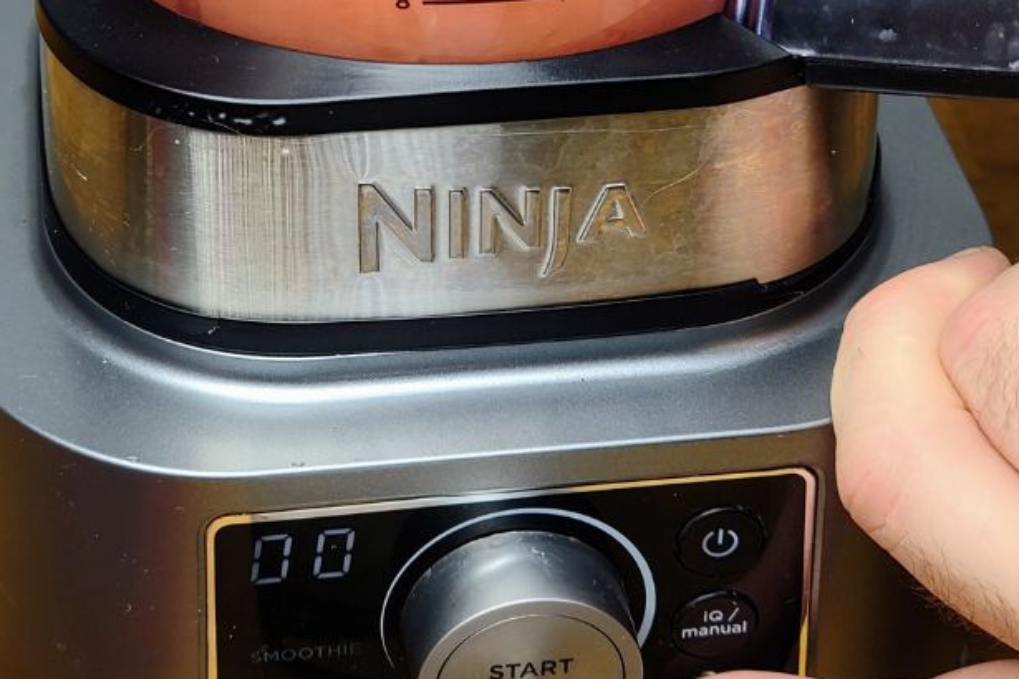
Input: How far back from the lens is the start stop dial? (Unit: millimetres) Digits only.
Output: 644
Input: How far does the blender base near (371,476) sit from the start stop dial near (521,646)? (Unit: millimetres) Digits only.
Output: 37
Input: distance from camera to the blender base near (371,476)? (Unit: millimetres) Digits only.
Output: 639
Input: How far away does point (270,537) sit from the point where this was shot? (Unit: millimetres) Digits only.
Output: 643
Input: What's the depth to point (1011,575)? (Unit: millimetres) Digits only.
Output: 617
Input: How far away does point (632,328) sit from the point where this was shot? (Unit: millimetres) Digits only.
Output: 664
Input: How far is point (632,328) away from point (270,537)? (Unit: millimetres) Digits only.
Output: 70
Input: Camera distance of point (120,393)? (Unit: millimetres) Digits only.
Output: 653
